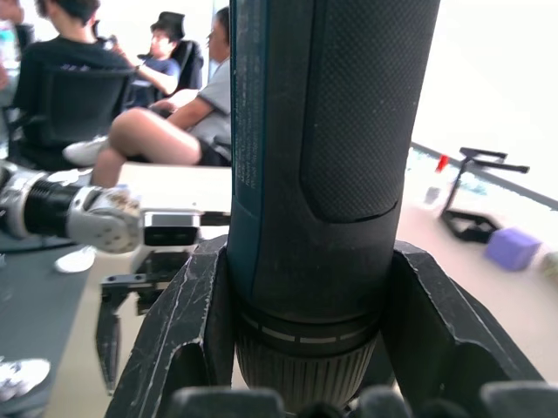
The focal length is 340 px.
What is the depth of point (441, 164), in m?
0.671
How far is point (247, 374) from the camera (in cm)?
8.9
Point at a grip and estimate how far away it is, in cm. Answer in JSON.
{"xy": [328, 71], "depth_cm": 5.4}
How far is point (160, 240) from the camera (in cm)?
26.7
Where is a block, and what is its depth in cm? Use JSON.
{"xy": [510, 248], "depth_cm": 51.6}
